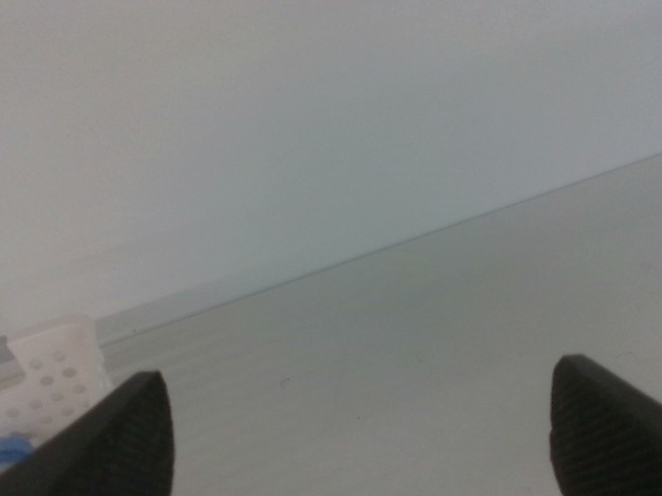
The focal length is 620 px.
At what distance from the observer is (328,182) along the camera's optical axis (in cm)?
56.9

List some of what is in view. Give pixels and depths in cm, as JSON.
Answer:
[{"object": "blue cap", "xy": [2, 455], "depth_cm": 42.5}]

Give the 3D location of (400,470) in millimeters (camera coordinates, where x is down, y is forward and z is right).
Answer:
(164, 459, 51)

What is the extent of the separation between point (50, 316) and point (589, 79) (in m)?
0.54

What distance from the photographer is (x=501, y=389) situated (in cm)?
49.6

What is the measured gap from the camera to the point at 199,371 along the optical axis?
0.57 meters

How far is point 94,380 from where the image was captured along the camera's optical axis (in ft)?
1.38

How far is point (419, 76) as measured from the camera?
21.11 inches

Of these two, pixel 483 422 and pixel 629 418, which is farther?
pixel 483 422

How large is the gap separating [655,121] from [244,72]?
43.7 cm

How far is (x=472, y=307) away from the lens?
0.56 m

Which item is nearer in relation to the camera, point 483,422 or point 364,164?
point 483,422

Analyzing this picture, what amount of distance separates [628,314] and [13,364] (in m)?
0.47

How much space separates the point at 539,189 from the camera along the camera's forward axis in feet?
2.16

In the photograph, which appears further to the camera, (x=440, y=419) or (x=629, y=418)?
(x=440, y=419)

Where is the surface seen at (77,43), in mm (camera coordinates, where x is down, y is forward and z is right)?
(-149, 461, -184)

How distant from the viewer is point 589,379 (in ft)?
0.34

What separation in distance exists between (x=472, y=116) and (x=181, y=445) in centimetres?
38.4
